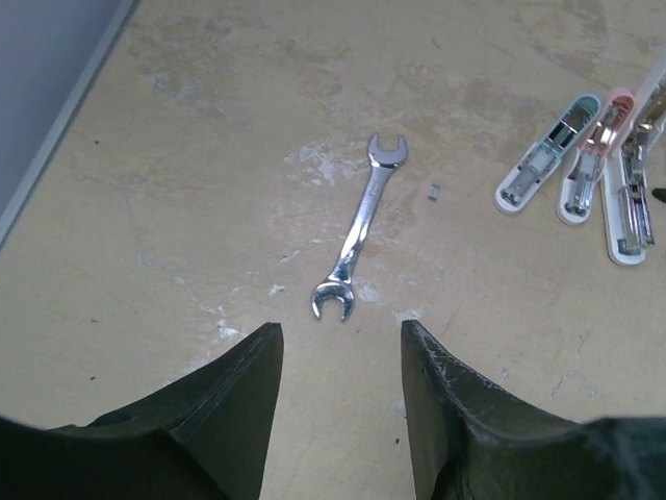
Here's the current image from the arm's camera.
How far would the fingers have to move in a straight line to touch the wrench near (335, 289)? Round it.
0.21 meters

